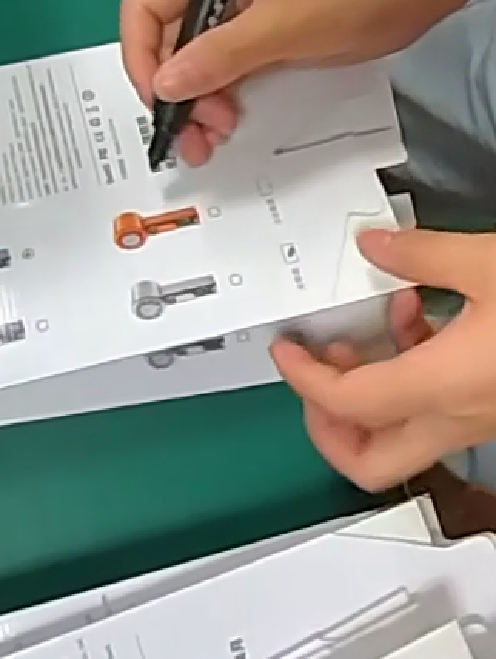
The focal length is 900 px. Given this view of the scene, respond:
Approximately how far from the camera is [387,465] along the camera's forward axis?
1.011 ft

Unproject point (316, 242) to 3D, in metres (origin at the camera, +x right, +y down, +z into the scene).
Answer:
(0.025, -0.033, 0.337)

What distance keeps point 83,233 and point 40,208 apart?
0.020 metres

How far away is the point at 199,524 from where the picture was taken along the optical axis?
0.357m

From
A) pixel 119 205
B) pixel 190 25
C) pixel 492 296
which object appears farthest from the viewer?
pixel 119 205

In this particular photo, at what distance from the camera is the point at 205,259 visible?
331mm

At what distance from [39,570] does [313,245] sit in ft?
0.532

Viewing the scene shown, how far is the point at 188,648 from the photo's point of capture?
294 mm

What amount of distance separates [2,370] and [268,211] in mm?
115

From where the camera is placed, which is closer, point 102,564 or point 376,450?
point 376,450

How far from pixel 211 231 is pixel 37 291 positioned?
0.069 m

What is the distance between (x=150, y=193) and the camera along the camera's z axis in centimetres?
34.2

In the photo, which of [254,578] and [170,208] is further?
[170,208]

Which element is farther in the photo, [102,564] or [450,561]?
[102,564]

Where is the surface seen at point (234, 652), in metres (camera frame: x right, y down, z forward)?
(-0.005, 0.102, 0.296)

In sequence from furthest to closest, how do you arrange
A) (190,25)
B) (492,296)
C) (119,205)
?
(119,205), (190,25), (492,296)

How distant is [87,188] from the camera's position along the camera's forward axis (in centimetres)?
34.1

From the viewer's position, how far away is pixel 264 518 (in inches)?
14.23

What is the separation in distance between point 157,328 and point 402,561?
11.2cm

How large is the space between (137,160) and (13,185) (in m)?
0.050

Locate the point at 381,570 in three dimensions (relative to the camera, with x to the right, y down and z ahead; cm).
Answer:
(4.3, 7.8, 30.8)

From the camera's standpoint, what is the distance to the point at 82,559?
0.349 meters

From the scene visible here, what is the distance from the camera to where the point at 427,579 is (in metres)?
0.309
